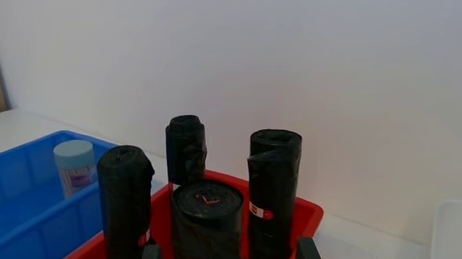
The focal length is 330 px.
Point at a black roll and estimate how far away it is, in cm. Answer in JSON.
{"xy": [125, 171], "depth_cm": 24.0}
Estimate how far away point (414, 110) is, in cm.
36.4
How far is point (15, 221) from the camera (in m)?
0.429
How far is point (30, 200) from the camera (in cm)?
46.7
